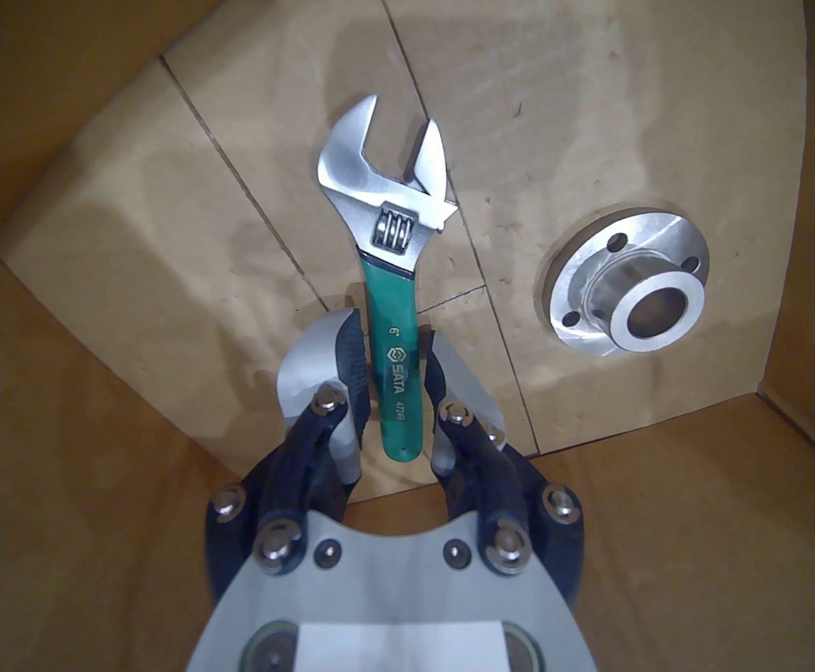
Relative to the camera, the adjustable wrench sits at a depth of 0.108 m.
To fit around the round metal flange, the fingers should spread 0.062 m.
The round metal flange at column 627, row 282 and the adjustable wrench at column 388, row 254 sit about 0.079 m from each other.
